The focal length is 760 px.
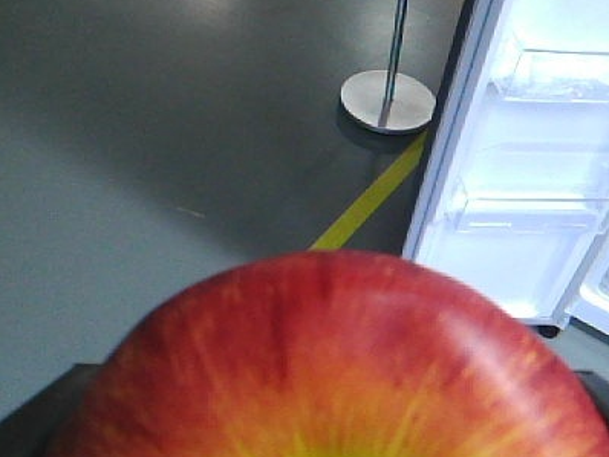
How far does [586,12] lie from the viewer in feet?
3.356

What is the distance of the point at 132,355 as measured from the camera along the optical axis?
92 millimetres

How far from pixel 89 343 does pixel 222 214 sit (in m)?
0.445

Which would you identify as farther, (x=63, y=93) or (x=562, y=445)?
(x=63, y=93)

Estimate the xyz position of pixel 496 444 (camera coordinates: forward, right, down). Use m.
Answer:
(0.082, 0.021, 0.024)

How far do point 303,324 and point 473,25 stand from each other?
39.88 inches

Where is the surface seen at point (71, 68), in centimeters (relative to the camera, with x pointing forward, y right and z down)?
(214.4, -64.7, -44.6)

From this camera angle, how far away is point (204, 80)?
2163 mm

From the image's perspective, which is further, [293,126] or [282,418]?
[293,126]

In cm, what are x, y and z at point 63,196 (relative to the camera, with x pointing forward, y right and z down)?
(178.8, -55.9, -7.4)

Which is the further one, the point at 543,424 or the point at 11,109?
the point at 11,109

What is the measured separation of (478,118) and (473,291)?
1072mm

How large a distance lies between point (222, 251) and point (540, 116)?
814mm

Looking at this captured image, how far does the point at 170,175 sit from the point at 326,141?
42.3 centimetres

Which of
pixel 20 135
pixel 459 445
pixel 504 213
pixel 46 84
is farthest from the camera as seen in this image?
pixel 46 84

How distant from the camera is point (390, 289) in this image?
90 mm

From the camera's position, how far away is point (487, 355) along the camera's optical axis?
86mm

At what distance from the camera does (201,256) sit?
5.554ft

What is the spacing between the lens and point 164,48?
2257mm

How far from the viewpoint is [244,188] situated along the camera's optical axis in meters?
1.858

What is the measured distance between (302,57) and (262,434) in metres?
2.270

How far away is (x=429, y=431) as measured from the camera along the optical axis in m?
0.083

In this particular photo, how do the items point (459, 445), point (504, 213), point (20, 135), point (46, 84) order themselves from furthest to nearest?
1. point (46, 84)
2. point (20, 135)
3. point (504, 213)
4. point (459, 445)
